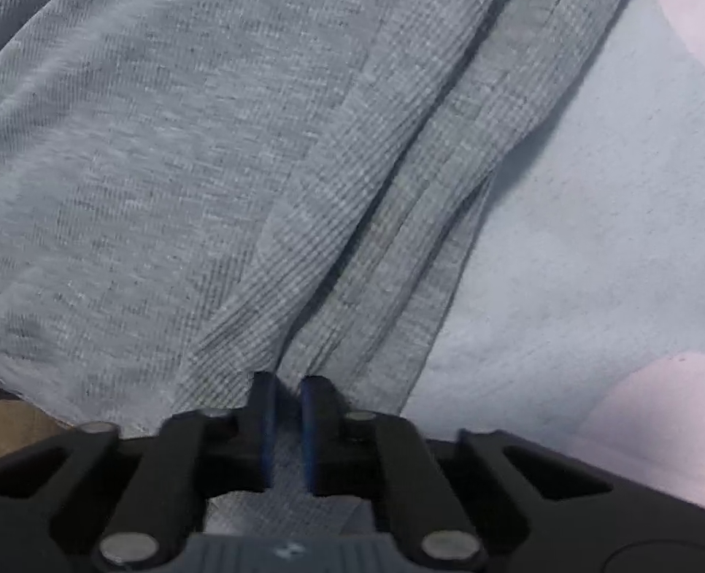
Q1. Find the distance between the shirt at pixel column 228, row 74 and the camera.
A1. 160 mm.

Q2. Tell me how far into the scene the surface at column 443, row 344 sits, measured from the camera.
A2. 141 mm.

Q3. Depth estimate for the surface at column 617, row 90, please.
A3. 135 mm.

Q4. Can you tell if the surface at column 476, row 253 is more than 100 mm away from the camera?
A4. Yes.

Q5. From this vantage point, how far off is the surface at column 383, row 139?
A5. 128 mm.

